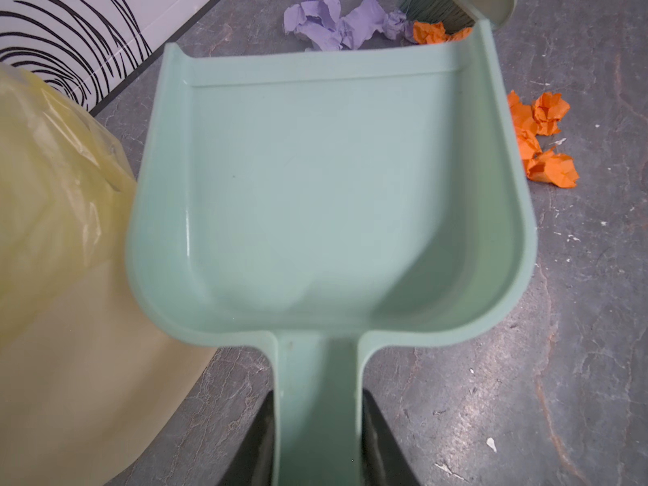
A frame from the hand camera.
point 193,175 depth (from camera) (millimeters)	129
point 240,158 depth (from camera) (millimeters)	129
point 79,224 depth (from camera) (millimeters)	90
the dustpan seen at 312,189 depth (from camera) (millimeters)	125
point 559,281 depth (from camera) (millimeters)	286
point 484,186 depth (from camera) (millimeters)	111
